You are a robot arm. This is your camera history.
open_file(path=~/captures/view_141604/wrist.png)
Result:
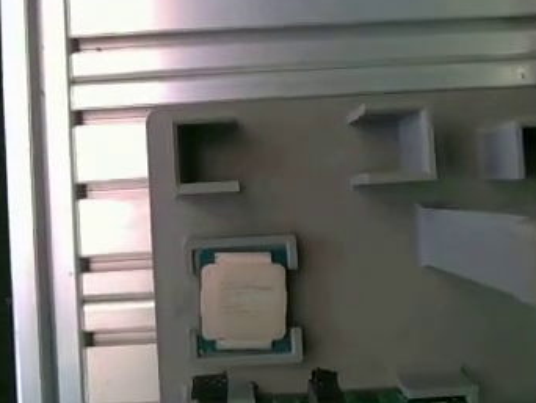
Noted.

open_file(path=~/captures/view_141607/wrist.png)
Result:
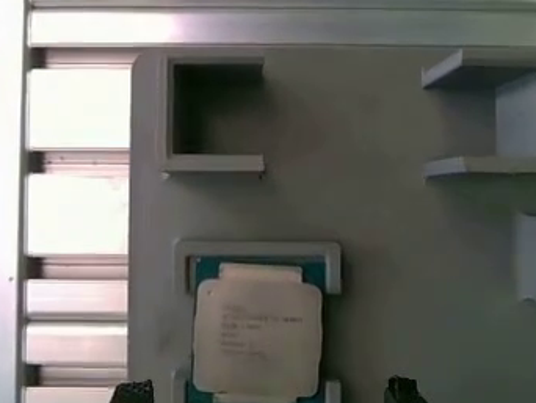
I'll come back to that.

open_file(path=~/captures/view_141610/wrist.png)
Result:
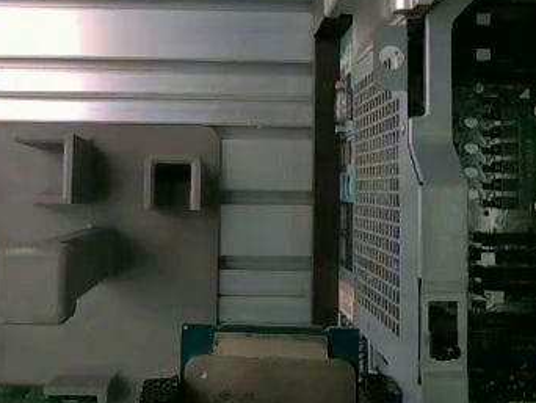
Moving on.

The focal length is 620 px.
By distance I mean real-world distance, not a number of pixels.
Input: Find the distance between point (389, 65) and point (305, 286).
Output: 7.4 in.
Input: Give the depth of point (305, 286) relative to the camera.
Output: 15.1 in.
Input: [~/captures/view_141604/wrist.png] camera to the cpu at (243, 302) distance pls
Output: 12.5 in.
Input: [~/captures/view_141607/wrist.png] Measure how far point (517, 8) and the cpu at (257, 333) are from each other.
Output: 6.2 in.
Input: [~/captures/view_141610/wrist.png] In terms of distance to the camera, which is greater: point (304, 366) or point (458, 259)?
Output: Point (458, 259).
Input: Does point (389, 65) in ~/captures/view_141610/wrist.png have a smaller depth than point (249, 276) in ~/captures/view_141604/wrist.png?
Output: Yes.
